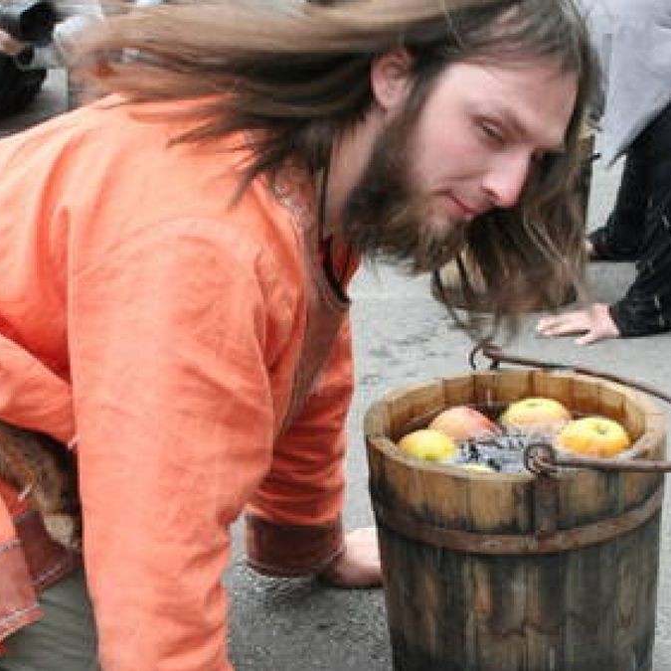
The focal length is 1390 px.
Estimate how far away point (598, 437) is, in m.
1.986
